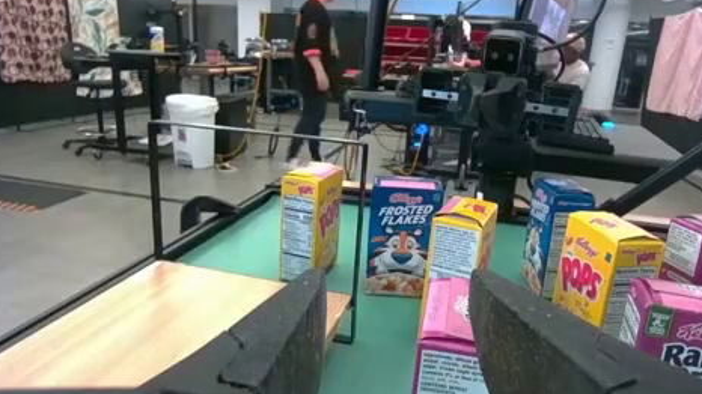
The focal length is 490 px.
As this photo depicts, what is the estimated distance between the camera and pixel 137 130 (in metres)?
4.895

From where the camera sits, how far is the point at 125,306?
385mm

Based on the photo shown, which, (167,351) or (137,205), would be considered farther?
(137,205)

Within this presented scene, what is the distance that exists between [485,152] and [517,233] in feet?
0.416

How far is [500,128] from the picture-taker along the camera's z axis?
0.522m

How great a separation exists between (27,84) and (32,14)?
0.728 m

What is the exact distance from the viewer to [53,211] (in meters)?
3.125

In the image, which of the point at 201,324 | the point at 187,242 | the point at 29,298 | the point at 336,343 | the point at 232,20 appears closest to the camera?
the point at 201,324

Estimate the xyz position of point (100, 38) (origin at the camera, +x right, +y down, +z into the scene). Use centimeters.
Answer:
(-275.0, -174.2, 536.5)

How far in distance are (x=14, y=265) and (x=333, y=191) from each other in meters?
2.490

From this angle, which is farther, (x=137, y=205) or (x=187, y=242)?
(x=137, y=205)

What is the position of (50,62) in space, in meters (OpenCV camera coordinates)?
(-3.267, -1.465, 5.311)

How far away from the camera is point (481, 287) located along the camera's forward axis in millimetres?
97

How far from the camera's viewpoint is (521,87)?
526 millimetres

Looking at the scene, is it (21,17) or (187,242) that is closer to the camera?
(187,242)

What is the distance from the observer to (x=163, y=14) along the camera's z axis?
4324 mm

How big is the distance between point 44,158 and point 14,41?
5.179 ft

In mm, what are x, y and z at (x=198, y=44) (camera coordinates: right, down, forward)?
(-1502, -1502, 4820)

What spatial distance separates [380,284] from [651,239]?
0.253 metres

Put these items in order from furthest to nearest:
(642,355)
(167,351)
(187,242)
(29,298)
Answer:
(29,298) > (187,242) > (167,351) > (642,355)

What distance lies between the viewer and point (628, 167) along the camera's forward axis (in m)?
1.040

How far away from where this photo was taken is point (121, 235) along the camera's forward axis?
2.818 meters

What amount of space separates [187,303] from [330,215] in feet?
0.630
